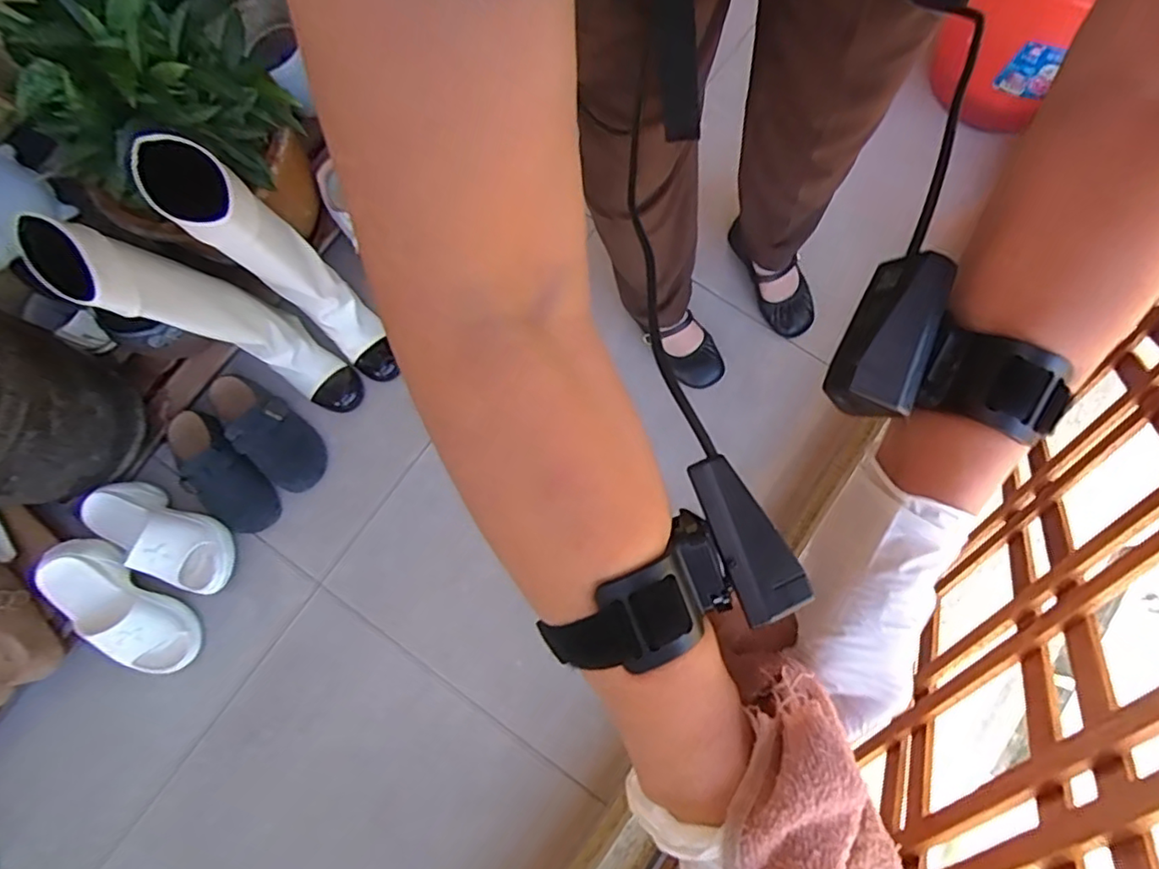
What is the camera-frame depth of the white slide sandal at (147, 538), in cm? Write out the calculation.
Edges: (86, 497), (231, 578)
Actual size across the line of sight ≈ 26.0 cm
Size in pixels = √((231 − 86)² + (578 − 497)²) = 166 px
Focal length ≈ 600 px
Depth = focal length × actual size ÷ size in pixels = 600 × 26.0 ÷ 166 = 94.0 cm
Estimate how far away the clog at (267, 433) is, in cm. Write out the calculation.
Edges: (213, 383), (320, 480)
Actual size across the line of sight ≈ 23.9 cm
Size in pixels = √((320 − 213)² + (480 − 383)²) = 144 px
Depth = focal length × actual size ÷ size in pixels = 600 × 23.9 ÷ 144 = 99.6 cm
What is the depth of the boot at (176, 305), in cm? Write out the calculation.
Edges: (20, 243), (363, 386)
Actual size across the line of sight ≈ 52.6 cm
Size in pixels = √((363 − 20)² + (386 − 243)²) = 372 px
Depth = focal length × actual size ÷ size in pixels = 600 × 52.6 ÷ 372 = 84.8 cm
